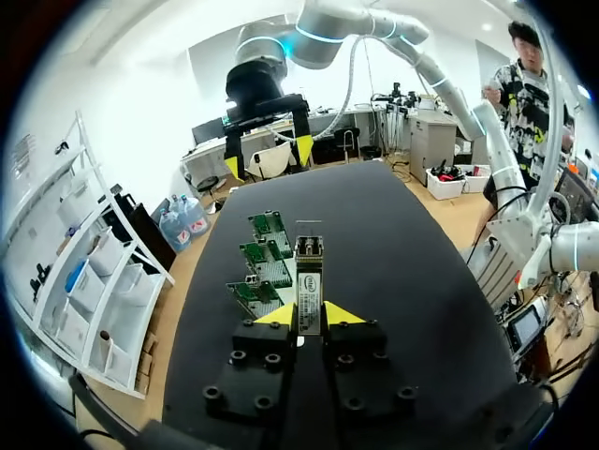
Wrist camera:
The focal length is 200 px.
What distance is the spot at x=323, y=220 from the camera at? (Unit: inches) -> 22
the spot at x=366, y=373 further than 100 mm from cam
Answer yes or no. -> No
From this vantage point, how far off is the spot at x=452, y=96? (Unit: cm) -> 41
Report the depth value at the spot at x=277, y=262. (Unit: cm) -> 32
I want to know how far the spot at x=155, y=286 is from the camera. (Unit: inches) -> 50
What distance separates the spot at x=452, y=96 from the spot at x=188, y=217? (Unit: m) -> 2.25
